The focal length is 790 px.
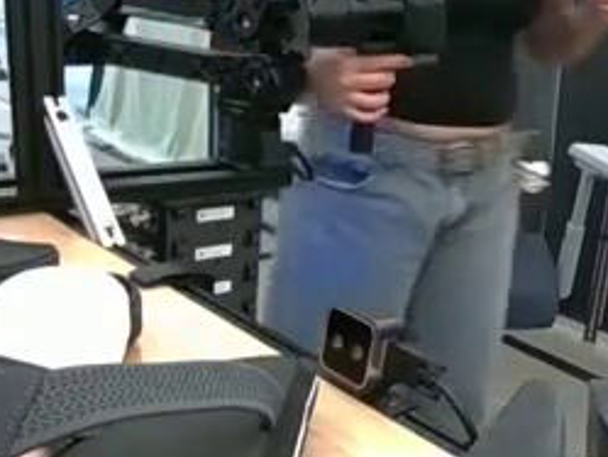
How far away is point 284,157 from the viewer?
0.979m

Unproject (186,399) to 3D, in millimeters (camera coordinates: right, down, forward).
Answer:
(-40, 62, 302)

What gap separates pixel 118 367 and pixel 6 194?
552 millimetres

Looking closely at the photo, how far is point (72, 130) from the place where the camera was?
78.7 cm

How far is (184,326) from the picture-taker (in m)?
0.580

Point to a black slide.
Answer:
(128, 431)

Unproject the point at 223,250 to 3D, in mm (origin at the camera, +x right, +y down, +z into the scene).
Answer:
(-84, 26, 939)

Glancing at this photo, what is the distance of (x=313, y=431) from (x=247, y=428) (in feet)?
0.357

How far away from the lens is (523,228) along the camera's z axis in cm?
188.8

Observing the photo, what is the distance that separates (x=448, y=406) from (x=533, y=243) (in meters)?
1.428

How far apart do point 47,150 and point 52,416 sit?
565 millimetres

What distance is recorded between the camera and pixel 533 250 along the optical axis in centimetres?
175.9

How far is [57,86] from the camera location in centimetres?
79.1

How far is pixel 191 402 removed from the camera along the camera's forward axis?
0.302 m

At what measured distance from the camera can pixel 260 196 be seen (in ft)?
3.135
